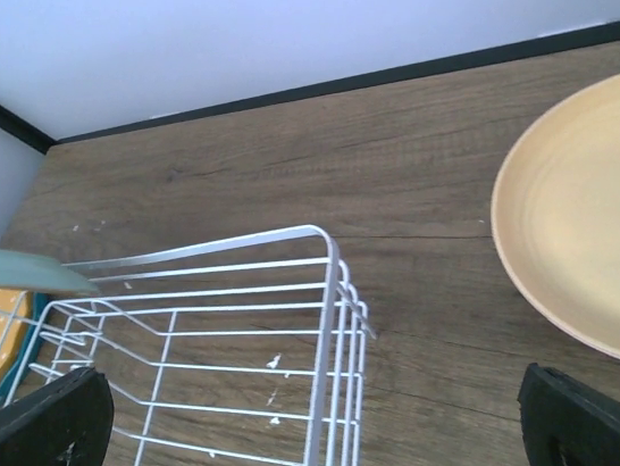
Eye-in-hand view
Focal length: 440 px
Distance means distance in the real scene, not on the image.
the spot at (513, 52) to the spot at (6, 91) dist ... 76.8 cm
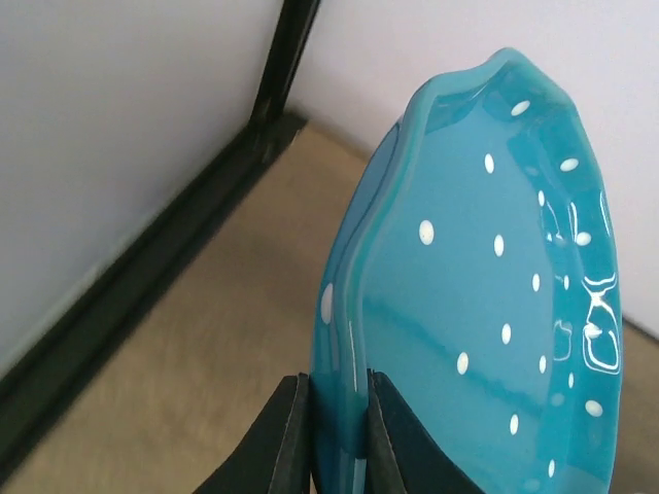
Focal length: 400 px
the spot at (188, 155) to the spot at (423, 43) dist ... 25.9 cm
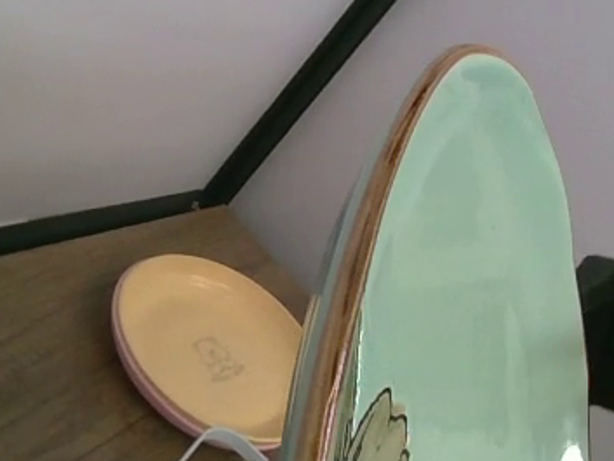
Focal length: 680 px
the spot at (473, 423) to the spot at (186, 354) dist ... 41.9 cm
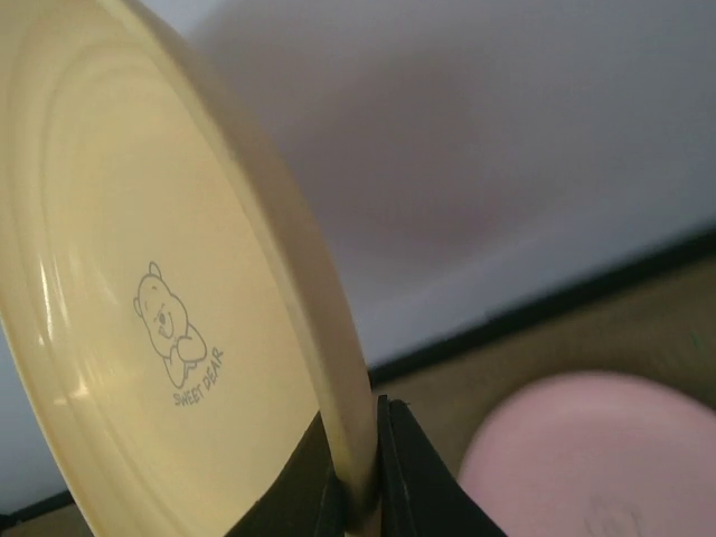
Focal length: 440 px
the spot at (352, 170) to the spot at (540, 511) dist ... 27.9 cm
